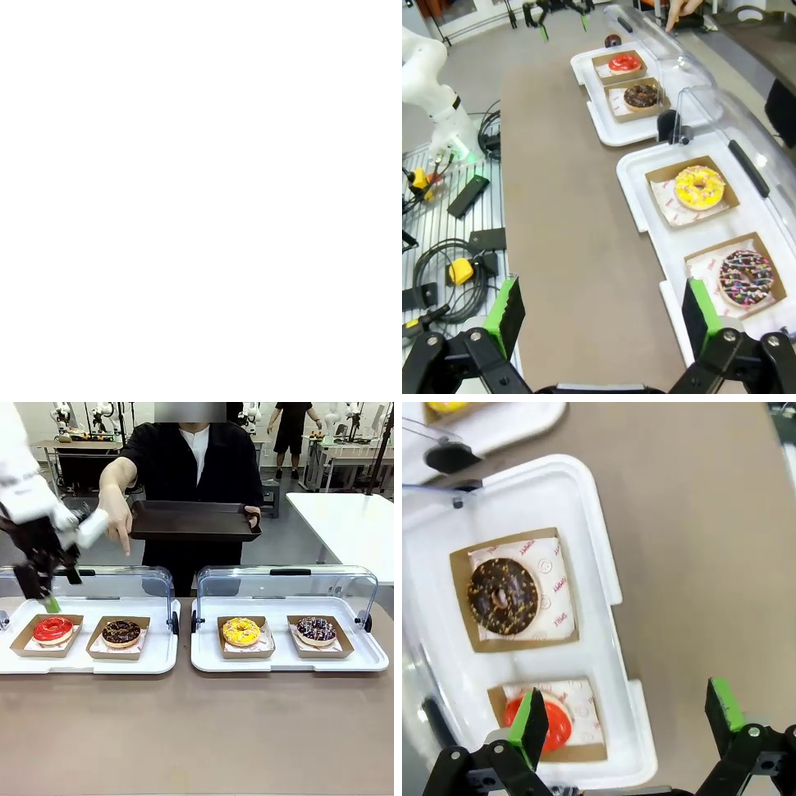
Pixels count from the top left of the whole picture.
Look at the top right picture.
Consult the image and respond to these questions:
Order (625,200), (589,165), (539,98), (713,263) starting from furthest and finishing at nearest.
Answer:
(539,98)
(589,165)
(625,200)
(713,263)

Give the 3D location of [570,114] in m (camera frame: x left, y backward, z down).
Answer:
(0.073, -0.763, -0.218)

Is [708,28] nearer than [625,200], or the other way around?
[625,200]

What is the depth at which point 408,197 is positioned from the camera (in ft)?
2.873

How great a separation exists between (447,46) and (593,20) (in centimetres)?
212.9

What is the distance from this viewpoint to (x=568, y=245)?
54.5cm

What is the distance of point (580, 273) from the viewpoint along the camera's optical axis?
1.672 feet

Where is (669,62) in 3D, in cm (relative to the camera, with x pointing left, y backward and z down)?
(-14.2, -53.7, -26.5)

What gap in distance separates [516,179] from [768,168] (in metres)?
0.515

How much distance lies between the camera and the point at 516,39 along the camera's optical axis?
3.168 meters

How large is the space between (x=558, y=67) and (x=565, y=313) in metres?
0.771

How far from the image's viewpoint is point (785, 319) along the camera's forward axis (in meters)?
0.393

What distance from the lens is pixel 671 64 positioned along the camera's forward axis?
0.537 m

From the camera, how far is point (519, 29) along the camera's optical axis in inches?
133.33

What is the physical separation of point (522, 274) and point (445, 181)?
570 mm

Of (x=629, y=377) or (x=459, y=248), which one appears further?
(x=459, y=248)

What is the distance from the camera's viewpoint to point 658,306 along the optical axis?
17.96 inches

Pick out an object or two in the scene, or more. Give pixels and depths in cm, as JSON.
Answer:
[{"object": "worktop", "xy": [571, 206], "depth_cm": 59.5}]
